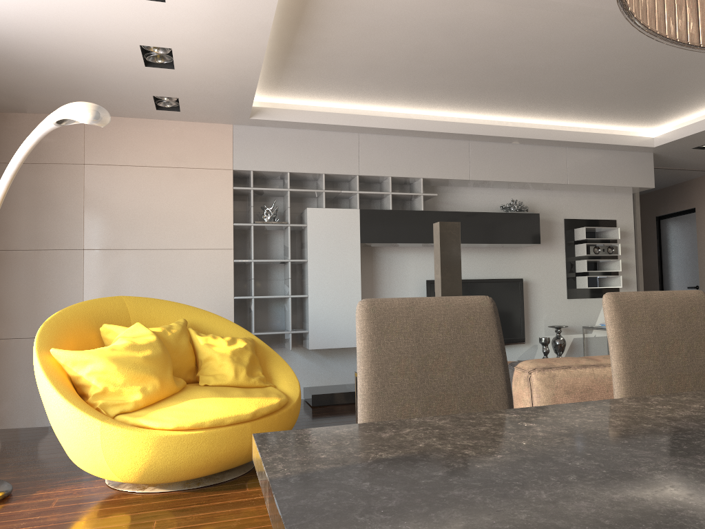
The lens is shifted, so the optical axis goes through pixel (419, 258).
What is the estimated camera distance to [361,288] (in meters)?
5.62

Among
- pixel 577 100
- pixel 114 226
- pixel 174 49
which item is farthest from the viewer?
pixel 577 100

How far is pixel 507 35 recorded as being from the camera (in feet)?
13.3

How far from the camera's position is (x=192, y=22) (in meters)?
3.35

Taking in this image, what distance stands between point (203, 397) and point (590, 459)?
2925mm

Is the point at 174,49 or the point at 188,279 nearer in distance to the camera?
the point at 174,49

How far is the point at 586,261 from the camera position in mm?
6663

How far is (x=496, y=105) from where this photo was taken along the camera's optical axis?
5.59 metres

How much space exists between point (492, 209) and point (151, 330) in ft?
13.0

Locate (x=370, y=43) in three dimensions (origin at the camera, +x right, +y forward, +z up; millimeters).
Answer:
(-329, 4145, 1469)

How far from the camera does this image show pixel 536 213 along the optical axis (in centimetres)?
630

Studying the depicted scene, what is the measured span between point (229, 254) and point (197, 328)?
1.33 meters

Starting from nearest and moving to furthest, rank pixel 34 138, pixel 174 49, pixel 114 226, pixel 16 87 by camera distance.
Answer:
1. pixel 34 138
2. pixel 174 49
3. pixel 16 87
4. pixel 114 226

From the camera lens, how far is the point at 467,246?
6.43 metres

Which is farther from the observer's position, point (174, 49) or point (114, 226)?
point (114, 226)

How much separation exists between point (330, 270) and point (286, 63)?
6.22 ft

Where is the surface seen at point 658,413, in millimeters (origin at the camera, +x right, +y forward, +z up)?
(407, 1030, -264)

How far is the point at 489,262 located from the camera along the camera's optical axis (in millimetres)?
6507

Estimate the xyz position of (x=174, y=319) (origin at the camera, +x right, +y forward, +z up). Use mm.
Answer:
(-1604, 3970, -403)

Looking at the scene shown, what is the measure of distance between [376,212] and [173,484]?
3164mm

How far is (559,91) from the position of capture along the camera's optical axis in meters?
5.23

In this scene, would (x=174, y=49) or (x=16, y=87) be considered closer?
(x=174, y=49)

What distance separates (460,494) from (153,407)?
9.50 feet
